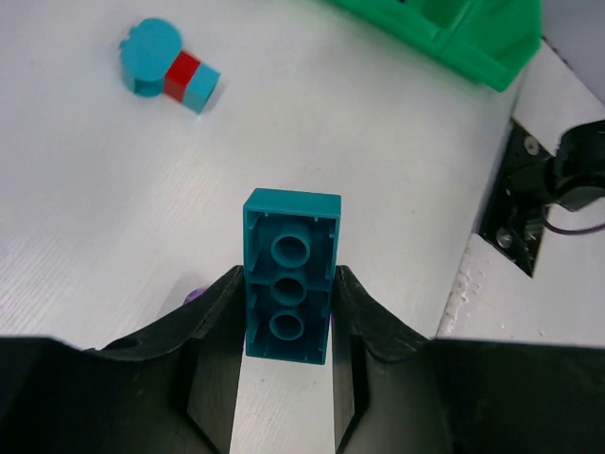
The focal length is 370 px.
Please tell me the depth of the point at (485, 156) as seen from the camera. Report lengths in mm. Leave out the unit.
511
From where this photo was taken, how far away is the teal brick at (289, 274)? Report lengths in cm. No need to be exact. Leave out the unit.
13
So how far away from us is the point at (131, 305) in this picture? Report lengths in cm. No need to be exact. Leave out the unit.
30
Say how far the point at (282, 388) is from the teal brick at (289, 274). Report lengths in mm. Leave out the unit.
259
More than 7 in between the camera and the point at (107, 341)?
Yes
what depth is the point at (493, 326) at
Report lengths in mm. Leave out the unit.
473
